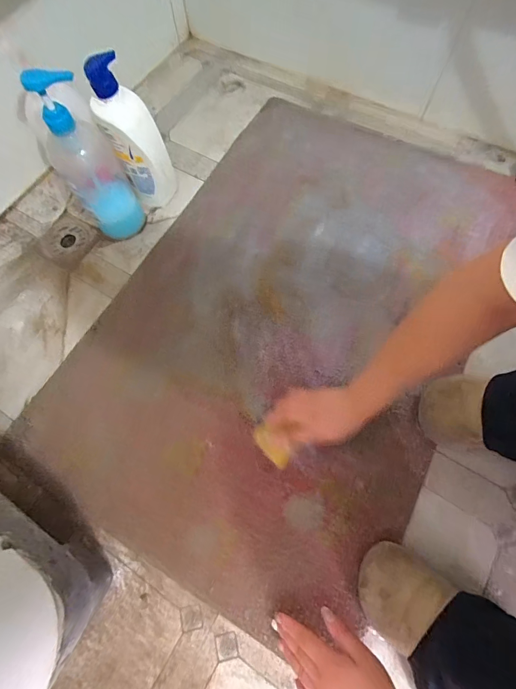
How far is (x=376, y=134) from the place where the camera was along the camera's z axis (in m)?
0.71

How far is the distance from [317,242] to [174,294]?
0.28 m

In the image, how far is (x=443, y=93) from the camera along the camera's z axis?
2.267 feet

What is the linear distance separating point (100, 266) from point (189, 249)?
0.557 ft

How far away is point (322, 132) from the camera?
0.71 metres

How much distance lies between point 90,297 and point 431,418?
0.60 meters

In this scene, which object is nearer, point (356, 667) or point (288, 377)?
point (356, 667)

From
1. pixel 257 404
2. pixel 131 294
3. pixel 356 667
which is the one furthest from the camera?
pixel 131 294

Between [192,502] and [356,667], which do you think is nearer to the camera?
[356,667]

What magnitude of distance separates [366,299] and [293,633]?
0.47 m

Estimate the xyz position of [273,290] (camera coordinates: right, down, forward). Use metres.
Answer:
(0.027, -0.094, 0.569)

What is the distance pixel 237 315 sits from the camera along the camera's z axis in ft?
1.82

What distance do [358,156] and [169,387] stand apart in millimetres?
601

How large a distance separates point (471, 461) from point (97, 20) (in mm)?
1244

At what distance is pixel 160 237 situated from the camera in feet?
2.06

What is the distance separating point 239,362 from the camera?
0.53 m

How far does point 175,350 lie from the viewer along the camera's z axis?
537 mm

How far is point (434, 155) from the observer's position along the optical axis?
0.67 metres

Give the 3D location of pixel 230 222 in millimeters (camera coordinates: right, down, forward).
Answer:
(-53, -236, 630)

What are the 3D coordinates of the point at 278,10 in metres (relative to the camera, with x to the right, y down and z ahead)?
(0.050, -0.809, 0.790)

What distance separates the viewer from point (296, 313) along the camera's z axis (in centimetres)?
55.2

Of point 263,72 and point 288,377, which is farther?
point 263,72

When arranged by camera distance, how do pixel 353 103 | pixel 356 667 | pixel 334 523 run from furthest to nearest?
pixel 353 103
pixel 334 523
pixel 356 667
